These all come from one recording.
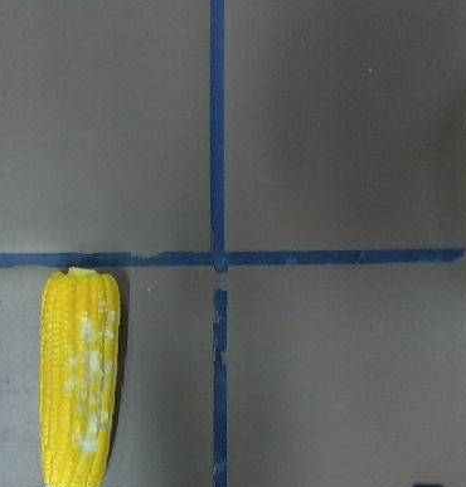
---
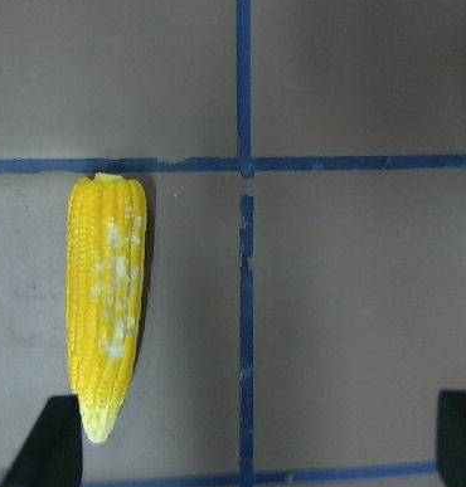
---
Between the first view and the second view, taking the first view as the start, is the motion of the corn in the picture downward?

no

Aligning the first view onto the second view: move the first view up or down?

up

